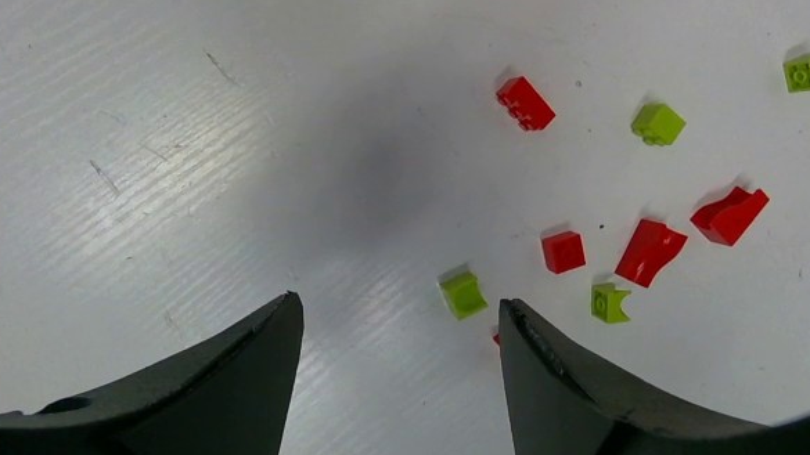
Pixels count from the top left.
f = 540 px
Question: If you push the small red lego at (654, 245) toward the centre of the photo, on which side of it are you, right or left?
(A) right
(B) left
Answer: A

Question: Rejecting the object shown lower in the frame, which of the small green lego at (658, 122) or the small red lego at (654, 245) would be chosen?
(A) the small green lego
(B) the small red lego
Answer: A

